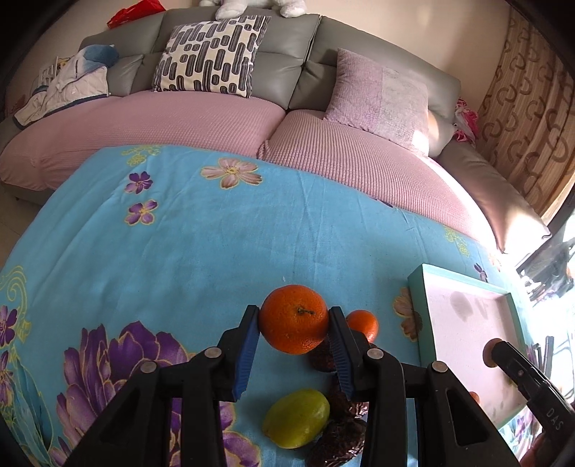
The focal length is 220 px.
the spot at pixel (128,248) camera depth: 18.2 cm
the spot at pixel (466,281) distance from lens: 25.5 cm
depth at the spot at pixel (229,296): 18.8 cm
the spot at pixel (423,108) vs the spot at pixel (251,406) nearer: The spot at pixel (251,406)
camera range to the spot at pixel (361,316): 17.9 cm
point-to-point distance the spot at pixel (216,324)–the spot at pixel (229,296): 2.9 cm
